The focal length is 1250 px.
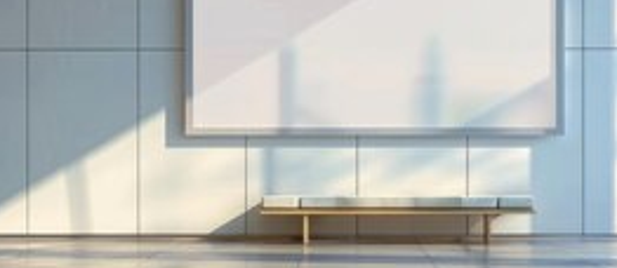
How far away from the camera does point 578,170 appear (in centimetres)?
1432

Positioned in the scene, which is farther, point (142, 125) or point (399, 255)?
point (142, 125)

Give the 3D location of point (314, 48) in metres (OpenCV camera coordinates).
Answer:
(0.07, -0.98, 14.39)

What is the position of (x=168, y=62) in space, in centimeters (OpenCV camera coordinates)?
(-160, -82, 1450)

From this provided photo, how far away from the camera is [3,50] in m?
14.6

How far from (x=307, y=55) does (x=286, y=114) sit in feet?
2.35

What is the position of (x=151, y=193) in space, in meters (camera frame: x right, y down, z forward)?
(-1.79, 0.69, 14.52)

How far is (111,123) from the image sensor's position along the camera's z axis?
14534mm

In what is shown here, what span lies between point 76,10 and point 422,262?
546cm

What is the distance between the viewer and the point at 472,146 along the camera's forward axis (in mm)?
14384

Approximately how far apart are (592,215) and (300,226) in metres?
3.39

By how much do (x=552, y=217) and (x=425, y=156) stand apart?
5.36 ft

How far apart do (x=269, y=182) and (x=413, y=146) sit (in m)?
1.70

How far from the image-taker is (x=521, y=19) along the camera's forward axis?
14.3 metres

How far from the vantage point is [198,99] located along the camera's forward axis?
14.4 meters

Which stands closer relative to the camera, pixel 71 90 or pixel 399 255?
pixel 399 255

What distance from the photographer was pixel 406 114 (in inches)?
565

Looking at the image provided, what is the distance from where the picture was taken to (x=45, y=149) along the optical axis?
47.9 feet

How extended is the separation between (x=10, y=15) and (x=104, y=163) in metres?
2.02

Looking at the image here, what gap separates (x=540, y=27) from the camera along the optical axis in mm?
14250
